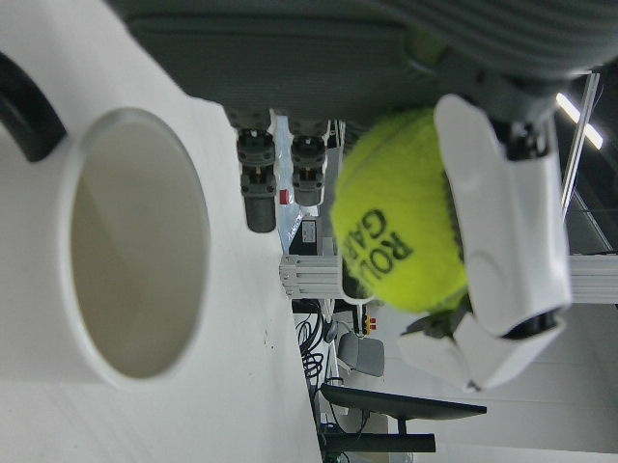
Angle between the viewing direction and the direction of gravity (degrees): 79
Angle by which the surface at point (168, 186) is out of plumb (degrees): 7
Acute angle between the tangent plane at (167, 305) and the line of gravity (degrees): 4
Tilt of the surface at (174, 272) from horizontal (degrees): 84
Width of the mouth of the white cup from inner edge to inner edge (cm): 9.1
